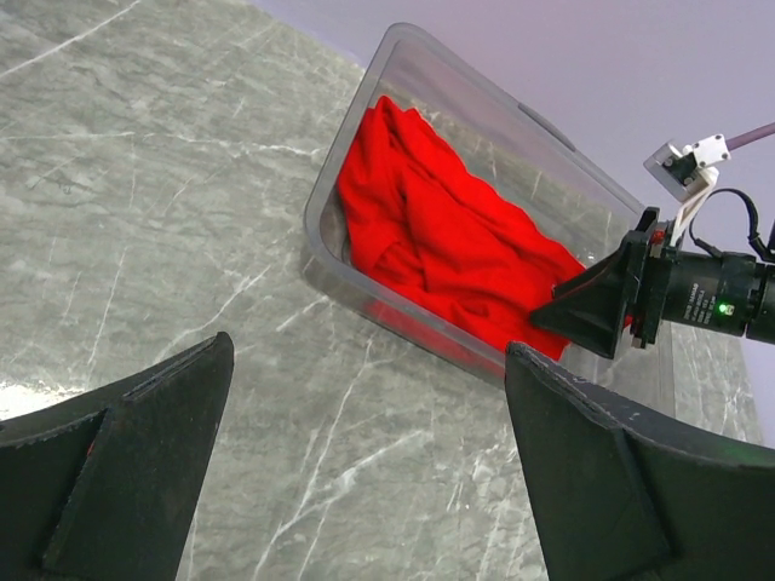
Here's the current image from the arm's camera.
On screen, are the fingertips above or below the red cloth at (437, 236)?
below

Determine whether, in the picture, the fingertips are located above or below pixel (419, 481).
above

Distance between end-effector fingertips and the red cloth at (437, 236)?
308mm

